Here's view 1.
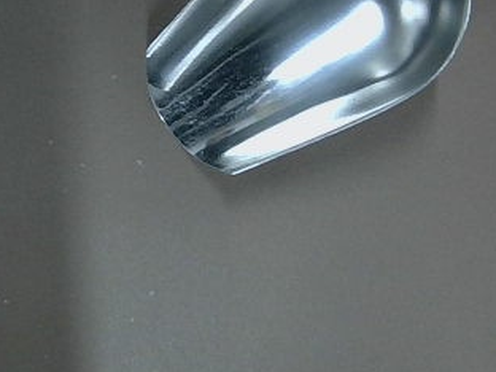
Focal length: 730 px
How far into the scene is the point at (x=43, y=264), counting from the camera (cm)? roughly 34.8 cm
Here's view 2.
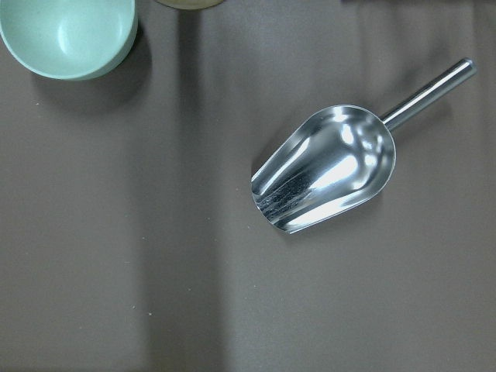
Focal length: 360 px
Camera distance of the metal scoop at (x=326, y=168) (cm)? roughly 35.4 cm
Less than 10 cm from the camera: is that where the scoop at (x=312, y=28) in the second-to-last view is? no
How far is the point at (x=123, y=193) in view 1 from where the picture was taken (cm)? roughly 34.8 cm
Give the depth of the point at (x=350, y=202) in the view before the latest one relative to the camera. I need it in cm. roughly 35.8 cm
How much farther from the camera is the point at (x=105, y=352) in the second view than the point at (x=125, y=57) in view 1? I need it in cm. 5.1 cm
